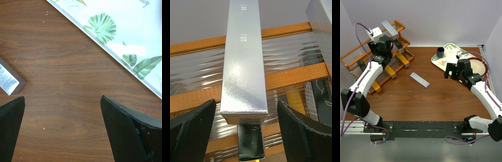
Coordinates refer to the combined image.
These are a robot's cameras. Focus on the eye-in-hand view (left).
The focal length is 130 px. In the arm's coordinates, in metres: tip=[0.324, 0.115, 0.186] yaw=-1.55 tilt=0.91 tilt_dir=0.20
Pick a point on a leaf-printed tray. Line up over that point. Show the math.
Leaf-printed tray: pixel (128, 37)
Going straight down, the gripper lands at: (79, 91)
Gap right in the image: about 0.107 m
Gap up in the image: about 0.117 m
Image right, in the arm's axes = (cos(yaw), sin(yaw)) = (cos(-1.55), sin(-1.55)) = (0.021, -1.000)
Image up, in the arm's axes = (-sin(yaw), cos(yaw)) = (1.000, 0.021)
Move = gap right * image right + gap up * image up = 0.107 * (0.021, -1.000) + 0.117 * (1.000, 0.021) = (0.119, -0.105) m
Target = tip + move = (0.324, 0.115) + (0.119, -0.105) = (0.443, 0.010) m
Length of the move = sqrt(0.119^2 + (-0.105)^2) = 0.159 m
Lined up already (within 0.02 m)? 0.159 >= 0.02, so no
